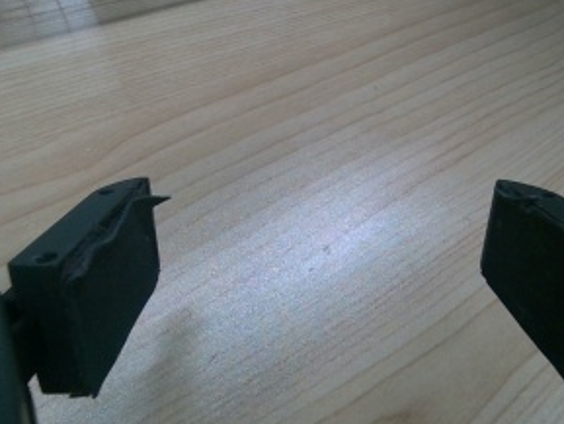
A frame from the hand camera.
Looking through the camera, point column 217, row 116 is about 170 mm away.
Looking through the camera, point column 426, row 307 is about 138 mm away.
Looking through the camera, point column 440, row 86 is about 194 mm away.
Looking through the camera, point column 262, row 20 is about 205 mm away.
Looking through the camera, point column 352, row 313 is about 134 mm away.
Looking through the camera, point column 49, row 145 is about 155 mm away.
